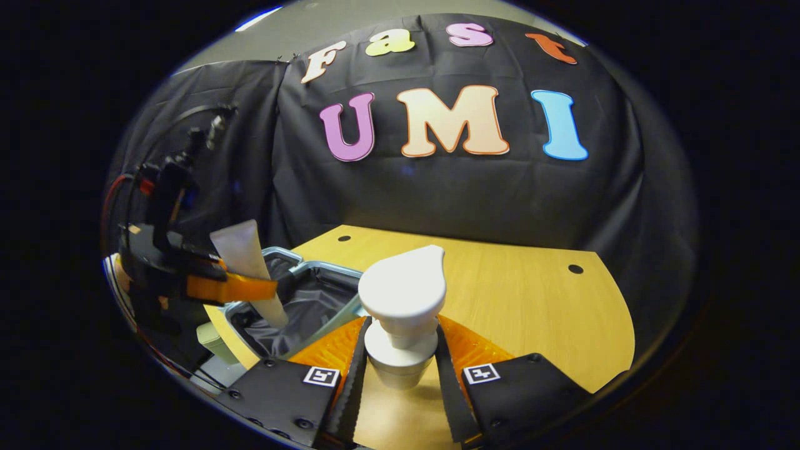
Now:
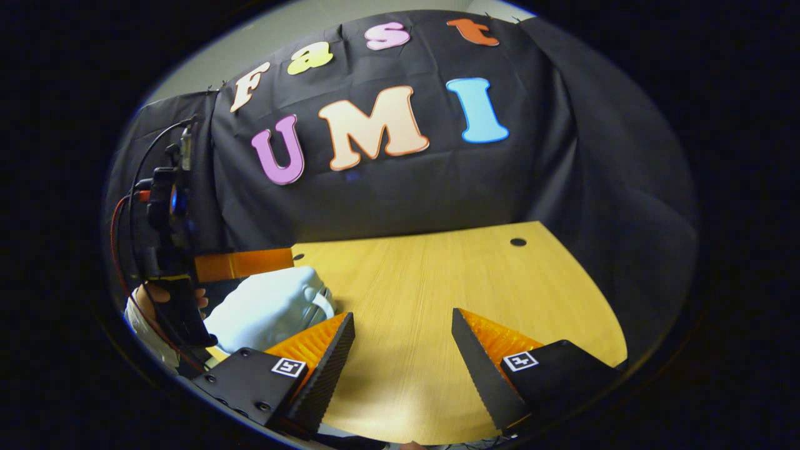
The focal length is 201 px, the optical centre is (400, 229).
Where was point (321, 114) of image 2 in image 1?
[400, 97]
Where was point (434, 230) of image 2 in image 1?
[493, 240]
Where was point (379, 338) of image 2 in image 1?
hidden
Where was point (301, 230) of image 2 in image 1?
[353, 211]
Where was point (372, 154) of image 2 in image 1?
[449, 147]
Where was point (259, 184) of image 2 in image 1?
[319, 157]
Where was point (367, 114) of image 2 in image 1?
[449, 106]
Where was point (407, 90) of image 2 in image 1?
[492, 91]
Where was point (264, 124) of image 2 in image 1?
[337, 99]
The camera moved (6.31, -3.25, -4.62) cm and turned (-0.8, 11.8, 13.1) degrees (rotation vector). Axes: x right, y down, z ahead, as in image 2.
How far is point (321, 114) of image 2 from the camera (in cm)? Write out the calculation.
In image 1: (400, 97)
Lens distortion: too large to triangulate
Depth ≈ 63.3 cm
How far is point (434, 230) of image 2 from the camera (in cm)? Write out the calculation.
In image 1: (493, 240)
Lens distortion: too large to triangulate
Depth ≈ 79.7 cm
